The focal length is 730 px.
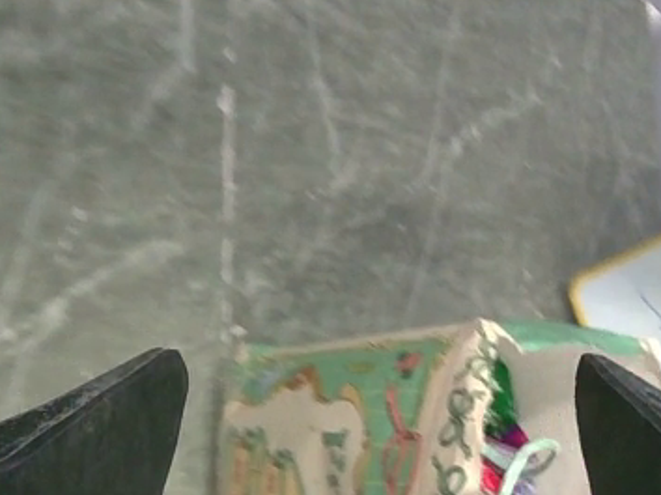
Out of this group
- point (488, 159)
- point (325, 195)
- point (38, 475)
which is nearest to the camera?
point (38, 475)

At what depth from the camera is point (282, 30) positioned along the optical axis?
0.579 meters

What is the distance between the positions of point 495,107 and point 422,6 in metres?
0.120

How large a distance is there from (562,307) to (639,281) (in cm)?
8.1

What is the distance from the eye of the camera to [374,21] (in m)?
0.637

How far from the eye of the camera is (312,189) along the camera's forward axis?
0.572 metres

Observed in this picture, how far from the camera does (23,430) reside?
106mm

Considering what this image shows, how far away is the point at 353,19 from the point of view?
624mm

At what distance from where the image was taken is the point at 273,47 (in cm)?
57.2

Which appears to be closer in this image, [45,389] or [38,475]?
[38,475]

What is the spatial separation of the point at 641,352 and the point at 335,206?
27.4 centimetres

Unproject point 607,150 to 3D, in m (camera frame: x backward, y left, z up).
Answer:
(-0.824, -0.322, 0.113)

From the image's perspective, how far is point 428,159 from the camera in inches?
25.59

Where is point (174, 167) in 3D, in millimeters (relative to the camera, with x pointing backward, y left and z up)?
(-509, 104, 54)

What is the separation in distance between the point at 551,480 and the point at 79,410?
0.391 m

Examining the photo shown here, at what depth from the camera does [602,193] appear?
806 millimetres

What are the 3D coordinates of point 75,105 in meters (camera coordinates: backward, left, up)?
(-0.477, 0.157, 0.088)

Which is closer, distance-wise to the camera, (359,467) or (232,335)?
(359,467)

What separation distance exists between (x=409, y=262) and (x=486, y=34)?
26.2cm

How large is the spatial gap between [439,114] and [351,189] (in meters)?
0.134

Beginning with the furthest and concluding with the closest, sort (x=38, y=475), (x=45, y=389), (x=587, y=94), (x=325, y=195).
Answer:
(x=587, y=94) > (x=325, y=195) > (x=45, y=389) > (x=38, y=475)

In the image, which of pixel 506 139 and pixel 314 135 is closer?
pixel 314 135

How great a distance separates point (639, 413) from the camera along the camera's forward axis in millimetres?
110
